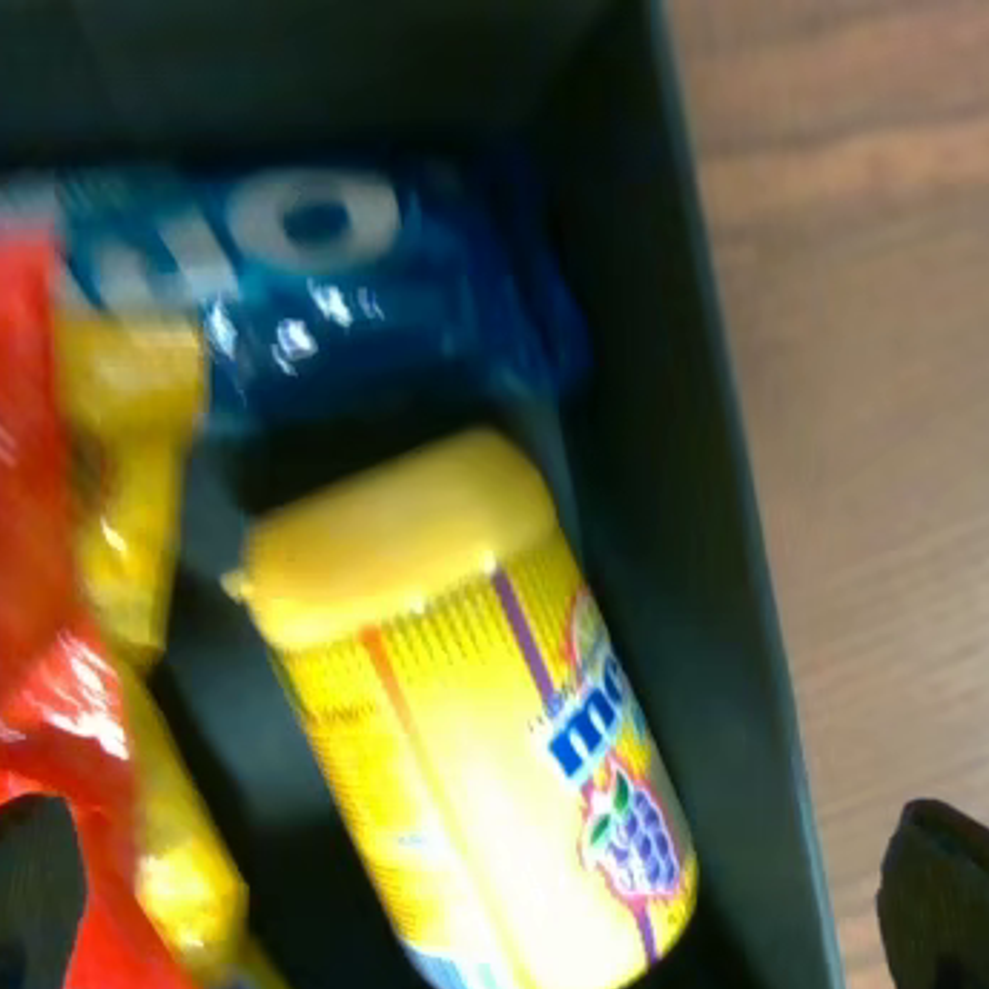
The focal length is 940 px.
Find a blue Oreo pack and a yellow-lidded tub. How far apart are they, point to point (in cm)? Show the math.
Blue Oreo pack: pixel (362, 273), depth ≈ 15.6 cm
Yellow-lidded tub: pixel (414, 589), depth ≈ 14.1 cm
Gap in the image plane ≈ 5.2 cm
Depth gap = 15.6 - 14.1 = 1.5 cm
Total distance = √(gap in the image plane² + depth gap²) = √(5.2² + 1.5²) = 5.4 cm
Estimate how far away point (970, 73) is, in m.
0.227
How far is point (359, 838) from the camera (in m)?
0.153
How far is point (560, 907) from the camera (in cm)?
14.5
